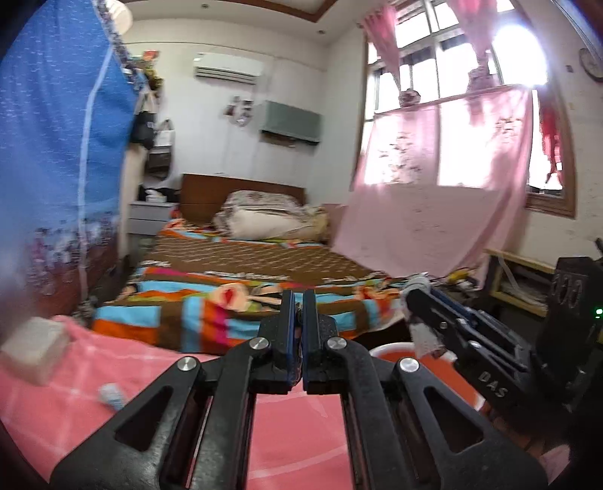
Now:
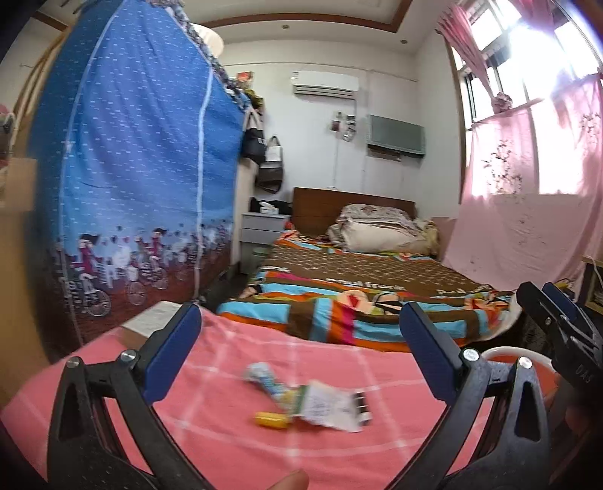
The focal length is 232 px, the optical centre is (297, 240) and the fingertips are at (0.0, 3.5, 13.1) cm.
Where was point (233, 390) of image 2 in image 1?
[92, 414]
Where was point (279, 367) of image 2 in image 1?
[132, 385]
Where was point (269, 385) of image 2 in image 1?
[119, 408]
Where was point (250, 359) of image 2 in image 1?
[106, 377]
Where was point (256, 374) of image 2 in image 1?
[106, 397]
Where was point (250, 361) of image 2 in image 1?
[105, 380]
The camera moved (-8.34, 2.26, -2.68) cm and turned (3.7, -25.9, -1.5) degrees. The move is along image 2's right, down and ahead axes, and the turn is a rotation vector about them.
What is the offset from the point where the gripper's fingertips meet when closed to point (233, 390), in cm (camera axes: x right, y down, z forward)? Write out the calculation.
Same point in image 1: (92, 414)
Lens distortion: too large to triangulate
Depth: about 21.9 cm
Right of the camera: about -7.3 cm
Down from the camera: about 17.3 cm
From the fingertips = (right, down, depth) - fingertips = (-7.3, 17.3, 21.9) - (0.0, 3.5, 13.1) = (-7.3, 13.8, 8.8) cm
Is that point where the fingertips would close? no
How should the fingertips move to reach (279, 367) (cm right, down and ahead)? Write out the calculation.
Same point in image 1: (132, 385)
Lens distortion: too large to triangulate
Depth: about 28.0 cm
Right of the camera: about -2.4 cm
Down from the camera: about 17.2 cm
From the fingertips = (right, down, depth) - fingertips = (-2.4, 17.2, 28.0) - (0.0, 3.5, 13.1) = (-2.4, 13.7, 14.9) cm
Is that point where the fingertips would close? no
